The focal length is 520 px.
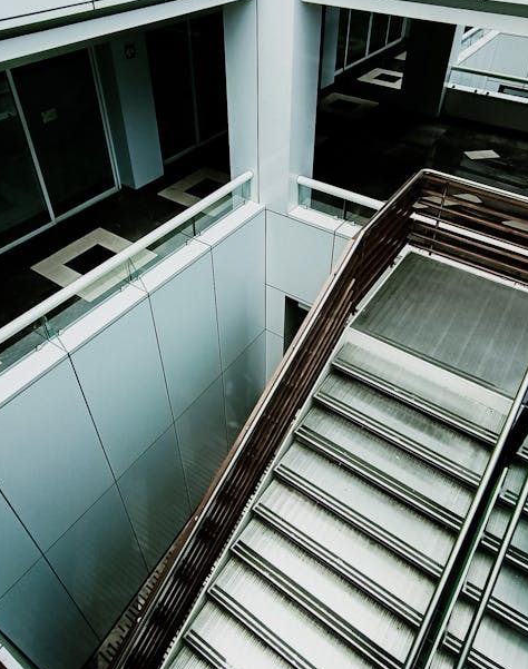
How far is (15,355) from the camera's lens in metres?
4.44

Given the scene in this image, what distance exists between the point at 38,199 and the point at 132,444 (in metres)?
3.59

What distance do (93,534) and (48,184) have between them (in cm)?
457

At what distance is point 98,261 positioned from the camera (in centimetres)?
662

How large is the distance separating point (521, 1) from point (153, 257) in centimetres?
394

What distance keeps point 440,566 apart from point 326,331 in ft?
7.50

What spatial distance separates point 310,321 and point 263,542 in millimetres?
2109

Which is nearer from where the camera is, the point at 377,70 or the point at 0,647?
the point at 0,647

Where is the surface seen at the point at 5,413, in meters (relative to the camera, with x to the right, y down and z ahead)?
(-2.13, 0.64, 4.30)

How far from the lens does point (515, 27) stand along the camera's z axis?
426 cm

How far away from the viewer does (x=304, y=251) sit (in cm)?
662

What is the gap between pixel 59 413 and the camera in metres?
4.83

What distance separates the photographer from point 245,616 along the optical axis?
15.1ft

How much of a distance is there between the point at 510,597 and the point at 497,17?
187 inches

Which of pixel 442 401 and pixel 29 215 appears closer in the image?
pixel 442 401

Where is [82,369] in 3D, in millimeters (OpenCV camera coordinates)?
(-1698, 318, 4892)

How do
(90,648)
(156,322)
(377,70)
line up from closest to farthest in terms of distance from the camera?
(156,322), (90,648), (377,70)

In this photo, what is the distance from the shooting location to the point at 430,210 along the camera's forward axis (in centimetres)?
619

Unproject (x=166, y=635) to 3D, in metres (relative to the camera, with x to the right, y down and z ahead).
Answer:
(-0.82, 2.53, 4.45)

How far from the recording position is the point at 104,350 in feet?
16.6

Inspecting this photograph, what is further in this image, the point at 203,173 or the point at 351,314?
the point at 203,173

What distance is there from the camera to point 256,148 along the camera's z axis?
20.6 feet

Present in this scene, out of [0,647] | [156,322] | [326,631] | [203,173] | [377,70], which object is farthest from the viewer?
[377,70]
